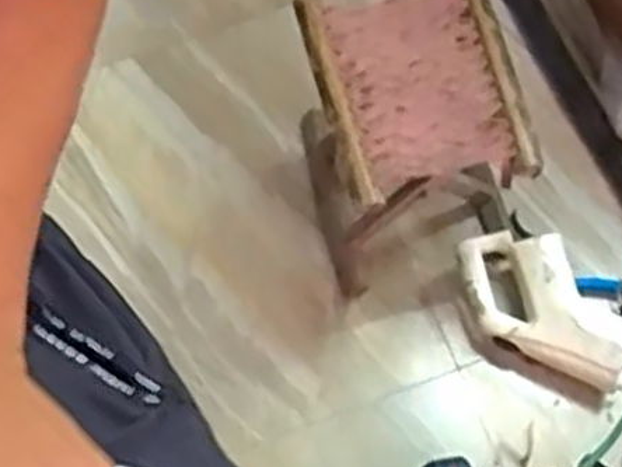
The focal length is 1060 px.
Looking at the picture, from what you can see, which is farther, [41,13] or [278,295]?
[278,295]

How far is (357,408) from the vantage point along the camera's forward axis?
135.7 cm

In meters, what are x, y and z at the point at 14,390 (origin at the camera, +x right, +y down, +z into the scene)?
(-0.090, 0.048, 0.325)

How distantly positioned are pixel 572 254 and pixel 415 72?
39.5cm

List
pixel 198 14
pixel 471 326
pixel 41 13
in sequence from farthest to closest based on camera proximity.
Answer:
pixel 198 14 > pixel 471 326 > pixel 41 13

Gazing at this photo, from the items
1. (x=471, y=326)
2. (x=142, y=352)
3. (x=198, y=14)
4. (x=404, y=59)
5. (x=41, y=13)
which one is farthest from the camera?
(x=198, y=14)

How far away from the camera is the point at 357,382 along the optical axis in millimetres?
1376

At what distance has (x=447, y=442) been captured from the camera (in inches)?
52.67

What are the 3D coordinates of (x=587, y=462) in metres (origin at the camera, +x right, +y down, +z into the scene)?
(0.352, 0.291, 1.323)

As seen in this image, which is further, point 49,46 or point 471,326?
point 471,326

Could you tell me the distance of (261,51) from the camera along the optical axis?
1622 millimetres

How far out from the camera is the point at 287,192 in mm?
1504

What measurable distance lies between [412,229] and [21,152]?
1161 mm

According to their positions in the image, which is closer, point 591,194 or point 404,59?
point 404,59

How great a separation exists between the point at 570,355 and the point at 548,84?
1.523ft

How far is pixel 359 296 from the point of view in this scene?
1432 mm

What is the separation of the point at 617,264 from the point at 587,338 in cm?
18.0

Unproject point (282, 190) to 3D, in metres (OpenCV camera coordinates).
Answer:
(-0.040, -0.061, 1.505)

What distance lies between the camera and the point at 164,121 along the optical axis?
5.033 ft

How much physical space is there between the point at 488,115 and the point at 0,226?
3.085 feet

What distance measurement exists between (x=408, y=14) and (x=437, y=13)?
0.035 metres

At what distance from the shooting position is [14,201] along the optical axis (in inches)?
13.48

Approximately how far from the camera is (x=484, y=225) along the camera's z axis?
1471 mm
